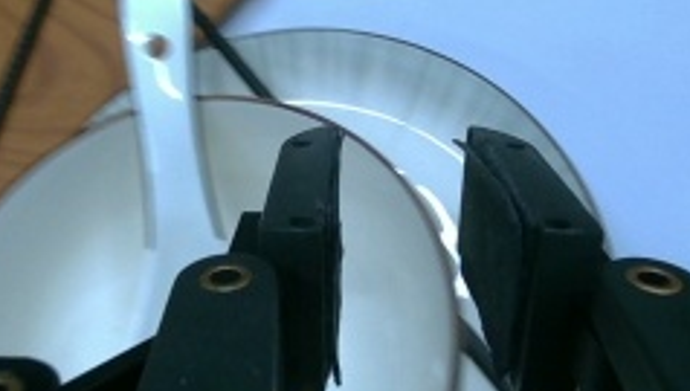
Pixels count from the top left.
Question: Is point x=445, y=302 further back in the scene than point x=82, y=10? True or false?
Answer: False.

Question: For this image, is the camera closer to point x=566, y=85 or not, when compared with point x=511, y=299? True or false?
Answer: False.

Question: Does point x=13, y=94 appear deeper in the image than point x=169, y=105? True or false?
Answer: True.

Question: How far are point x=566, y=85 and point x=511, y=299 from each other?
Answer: About 187 millimetres, straight-line.

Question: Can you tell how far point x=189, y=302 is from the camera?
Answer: The camera is 68 millimetres from point x=189, y=302.

